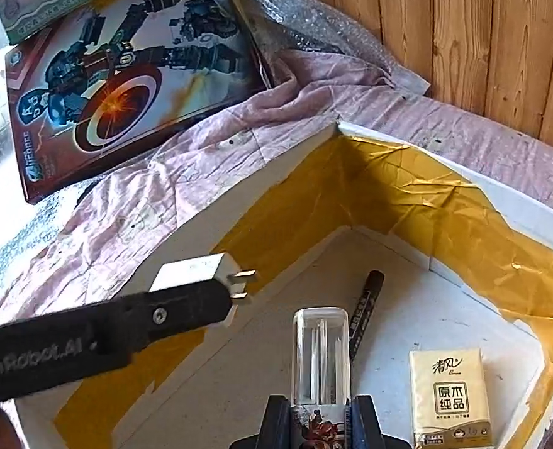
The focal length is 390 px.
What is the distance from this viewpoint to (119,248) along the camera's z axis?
437mm

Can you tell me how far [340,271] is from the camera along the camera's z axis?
33.6 cm

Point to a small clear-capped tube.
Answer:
[322,415]

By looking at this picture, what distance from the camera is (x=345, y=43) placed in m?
0.573

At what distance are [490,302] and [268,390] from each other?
0.191 m

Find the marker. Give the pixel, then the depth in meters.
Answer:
[363, 302], 0.296 meters

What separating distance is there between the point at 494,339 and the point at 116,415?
301mm

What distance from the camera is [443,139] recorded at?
455mm

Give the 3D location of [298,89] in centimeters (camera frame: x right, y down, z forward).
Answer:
(3.0, -21.5, 58.7)

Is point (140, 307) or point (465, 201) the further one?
point (465, 201)

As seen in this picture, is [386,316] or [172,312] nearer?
[172,312]

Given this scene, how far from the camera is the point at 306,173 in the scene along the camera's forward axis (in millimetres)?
299

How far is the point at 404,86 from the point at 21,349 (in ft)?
1.996

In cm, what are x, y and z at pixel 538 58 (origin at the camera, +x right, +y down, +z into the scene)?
(31.8, -23.6, 38.3)

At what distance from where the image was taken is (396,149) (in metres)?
0.266

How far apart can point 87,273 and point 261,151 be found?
264 mm

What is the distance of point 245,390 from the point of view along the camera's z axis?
275 millimetres

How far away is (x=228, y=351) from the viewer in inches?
11.93

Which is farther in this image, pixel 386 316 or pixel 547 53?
pixel 547 53
